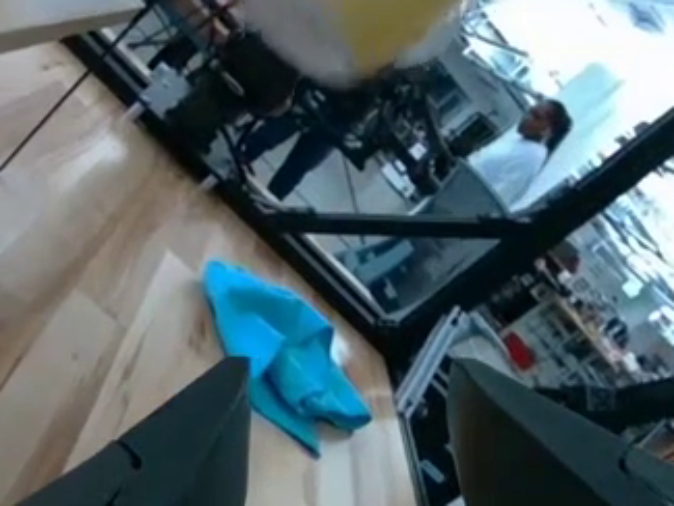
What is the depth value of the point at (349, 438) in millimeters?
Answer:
590 millimeters
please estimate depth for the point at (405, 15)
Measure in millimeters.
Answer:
188 millimeters
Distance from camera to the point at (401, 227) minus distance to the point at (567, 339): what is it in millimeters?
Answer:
-3158 millimeters
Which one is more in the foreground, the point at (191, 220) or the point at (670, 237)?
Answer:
the point at (191, 220)
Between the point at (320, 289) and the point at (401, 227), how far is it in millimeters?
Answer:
123 millimeters
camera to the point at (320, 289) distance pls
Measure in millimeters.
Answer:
820 millimeters
